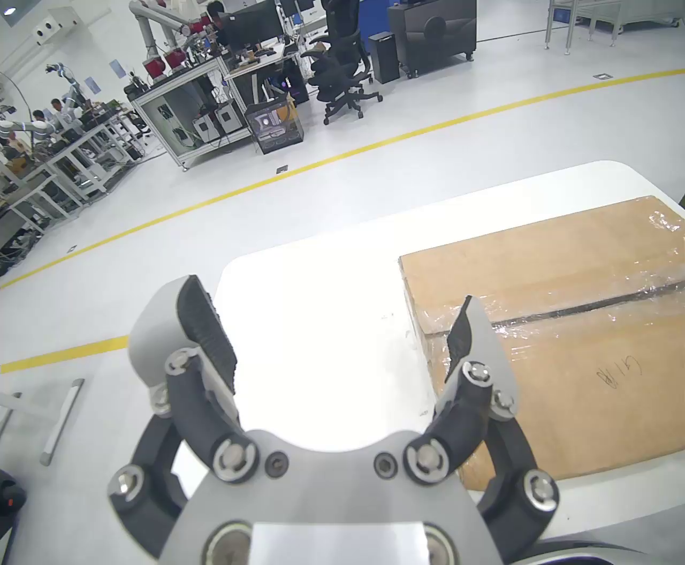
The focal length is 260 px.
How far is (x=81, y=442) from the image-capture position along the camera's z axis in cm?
119.7

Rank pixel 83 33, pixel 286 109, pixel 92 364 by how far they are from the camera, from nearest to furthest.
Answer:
1. pixel 92 364
2. pixel 286 109
3. pixel 83 33

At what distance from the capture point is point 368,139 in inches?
91.00

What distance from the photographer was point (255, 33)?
264.4 centimetres

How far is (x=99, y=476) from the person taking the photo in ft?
3.48

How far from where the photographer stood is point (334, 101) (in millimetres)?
2793

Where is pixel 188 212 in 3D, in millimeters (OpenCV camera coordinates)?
(-1425, -715, 2451)

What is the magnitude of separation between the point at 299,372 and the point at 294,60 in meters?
4.16

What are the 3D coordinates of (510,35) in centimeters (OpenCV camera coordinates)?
(237.1, -337.4, 309.2)

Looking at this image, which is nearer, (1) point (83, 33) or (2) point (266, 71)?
(2) point (266, 71)

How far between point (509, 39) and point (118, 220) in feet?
17.74

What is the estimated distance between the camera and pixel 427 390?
0.36 m

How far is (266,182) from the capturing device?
7.725 feet

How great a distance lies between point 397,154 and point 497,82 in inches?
57.93

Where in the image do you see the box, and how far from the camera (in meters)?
(556, 342), 0.220 meters

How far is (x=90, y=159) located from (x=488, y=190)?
17.378 ft

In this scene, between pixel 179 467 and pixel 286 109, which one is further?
pixel 286 109

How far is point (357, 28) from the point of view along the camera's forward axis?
2334 millimetres
